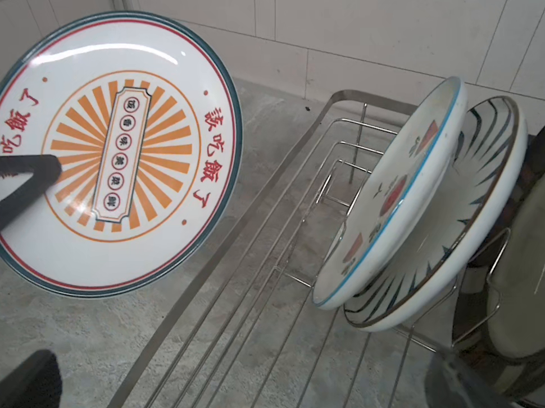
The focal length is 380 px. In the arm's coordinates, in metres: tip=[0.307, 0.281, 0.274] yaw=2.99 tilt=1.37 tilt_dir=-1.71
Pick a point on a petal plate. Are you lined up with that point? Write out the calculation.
Petal plate: pixel (477, 203)
Spot straight below the gripper: below the image
Gap right in the image: about 0.135 m
Gap up in the image: about 0.108 m
Image right, in the arm's axes = (cos(yaw), sin(yaw)) = (cos(2.99), sin(2.99)) = (-0.989, 0.151)
Image up, in the arm's axes = (-sin(yaw), cos(yaw)) = (-0.151, -0.989)
Move = gap right * image right + gap up * image up = 0.135 * (-0.989, 0.151) + 0.108 * (-0.151, -0.989) = (-0.150, -0.086) m
Goal = tip + move = (0.307, 0.281) + (-0.150, -0.086) = (0.157, 0.195) m
Distance to move = sqrt((-0.150)^2 + (-0.086)^2) = 0.173 m
Lined up (within 0.02 m)? 0.173 >= 0.02, so no
